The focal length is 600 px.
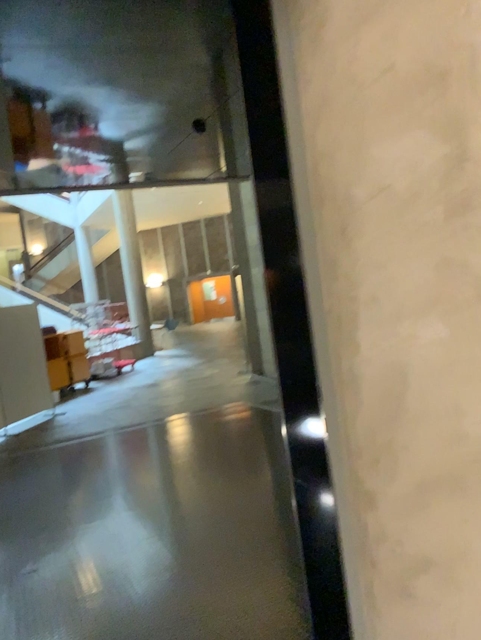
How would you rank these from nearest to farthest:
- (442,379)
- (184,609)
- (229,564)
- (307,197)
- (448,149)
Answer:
1. (448,149)
2. (442,379)
3. (307,197)
4. (184,609)
5. (229,564)

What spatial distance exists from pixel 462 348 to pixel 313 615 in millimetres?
1310

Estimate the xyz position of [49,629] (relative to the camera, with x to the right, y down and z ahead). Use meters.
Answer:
(-0.91, 1.47, 2.85)

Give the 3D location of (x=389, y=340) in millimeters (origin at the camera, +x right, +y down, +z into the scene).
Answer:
(407, 56, 1641)

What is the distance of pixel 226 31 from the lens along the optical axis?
218cm

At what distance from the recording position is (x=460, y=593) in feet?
5.19

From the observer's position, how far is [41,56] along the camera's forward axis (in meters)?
2.56

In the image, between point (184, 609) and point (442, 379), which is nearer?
point (442, 379)

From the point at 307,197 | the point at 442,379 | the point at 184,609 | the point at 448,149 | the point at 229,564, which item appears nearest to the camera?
the point at 448,149

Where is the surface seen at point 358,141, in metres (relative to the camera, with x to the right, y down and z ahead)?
(0.32, -0.48, 1.62)

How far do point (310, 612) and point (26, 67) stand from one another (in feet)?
8.40

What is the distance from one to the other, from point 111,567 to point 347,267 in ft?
7.70

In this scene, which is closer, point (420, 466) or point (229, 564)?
point (420, 466)

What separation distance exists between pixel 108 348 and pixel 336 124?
3.42 ft

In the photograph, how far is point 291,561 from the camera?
308cm

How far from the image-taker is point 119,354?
6.77 feet

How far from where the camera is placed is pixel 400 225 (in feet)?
5.11

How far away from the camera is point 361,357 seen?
1.73 meters

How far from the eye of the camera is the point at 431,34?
1.41 metres

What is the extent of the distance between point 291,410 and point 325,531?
0.42 m

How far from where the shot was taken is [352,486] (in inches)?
72.1

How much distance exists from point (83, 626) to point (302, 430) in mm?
1639

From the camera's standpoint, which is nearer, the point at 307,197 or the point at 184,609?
the point at 307,197
